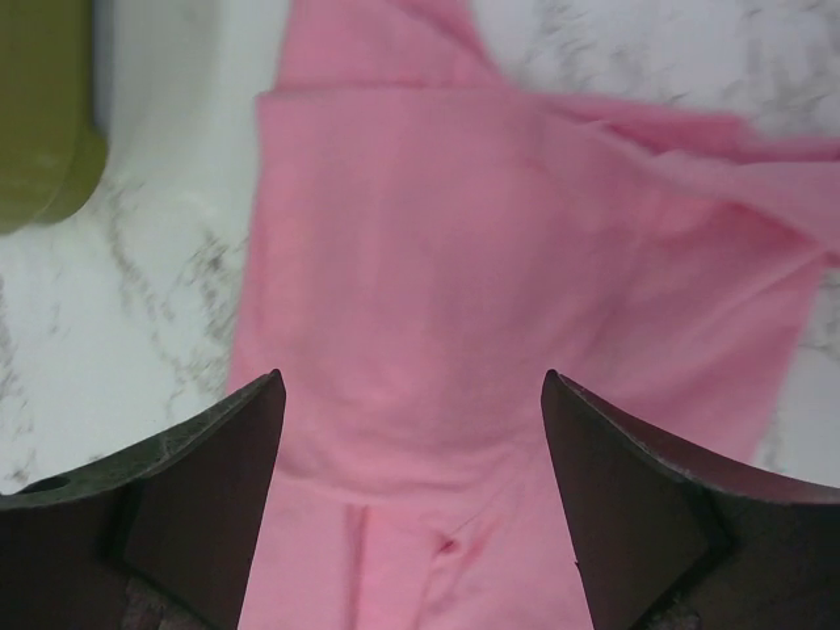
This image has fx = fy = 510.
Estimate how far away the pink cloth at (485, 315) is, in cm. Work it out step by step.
Real size ≈ 25.2 cm
Edges: (240, 315), (806, 315)
Size in pixels = 806 - 240 = 566 px
Distance from the camera = focal length * real size / size in pixels = 510 * 25.2 / 566 = 22.7 cm
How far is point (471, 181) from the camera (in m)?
0.230
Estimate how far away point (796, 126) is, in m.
0.197
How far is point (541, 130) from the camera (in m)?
0.221
